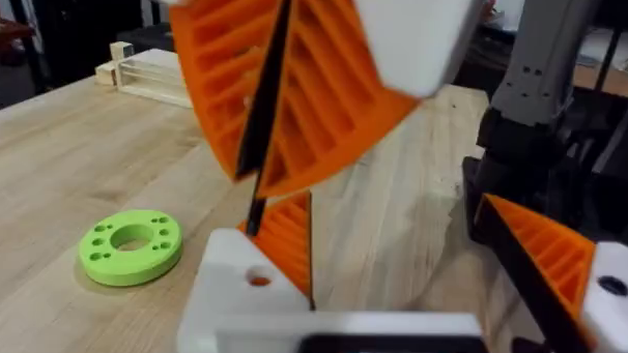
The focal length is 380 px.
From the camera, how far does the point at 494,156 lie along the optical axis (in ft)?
1.490

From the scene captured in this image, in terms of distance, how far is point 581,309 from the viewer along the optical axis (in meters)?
0.132

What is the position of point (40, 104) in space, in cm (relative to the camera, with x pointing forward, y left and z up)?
(60.2, 44.2, 11.7)

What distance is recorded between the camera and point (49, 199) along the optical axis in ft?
1.354

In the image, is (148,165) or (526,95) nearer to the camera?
(526,95)

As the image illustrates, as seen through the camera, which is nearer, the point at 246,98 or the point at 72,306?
the point at 246,98

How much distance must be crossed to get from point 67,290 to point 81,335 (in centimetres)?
5.2

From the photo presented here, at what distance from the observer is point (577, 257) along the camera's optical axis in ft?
0.517

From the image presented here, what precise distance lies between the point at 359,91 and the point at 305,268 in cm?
6.3

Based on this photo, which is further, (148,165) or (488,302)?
(148,165)

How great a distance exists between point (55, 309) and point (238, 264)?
0.892 feet

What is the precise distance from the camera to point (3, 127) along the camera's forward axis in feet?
1.733

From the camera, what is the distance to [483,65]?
4.307 feet

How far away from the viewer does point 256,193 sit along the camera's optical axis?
0.459 ft

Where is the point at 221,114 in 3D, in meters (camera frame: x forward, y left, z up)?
(0.137, 0.034, 0.023)

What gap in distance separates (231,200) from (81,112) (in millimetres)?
334

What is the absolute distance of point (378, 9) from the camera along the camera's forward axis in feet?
0.312
